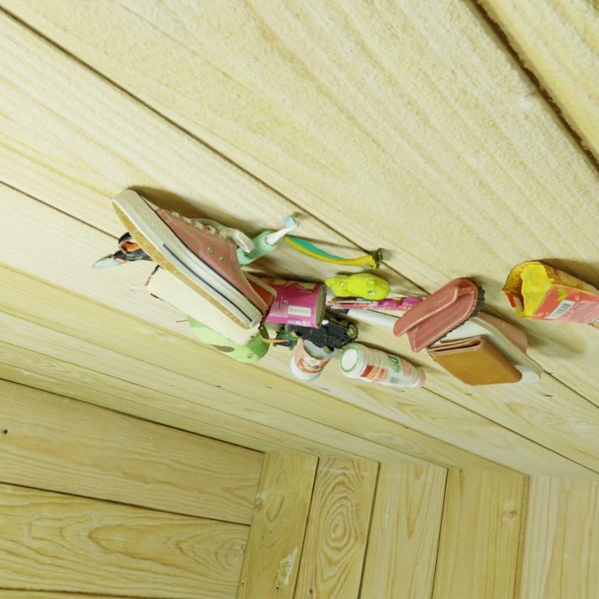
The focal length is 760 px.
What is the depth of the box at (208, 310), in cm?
107.7
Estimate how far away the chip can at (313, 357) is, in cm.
147.9
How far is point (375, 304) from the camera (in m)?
1.13
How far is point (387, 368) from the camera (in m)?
1.49
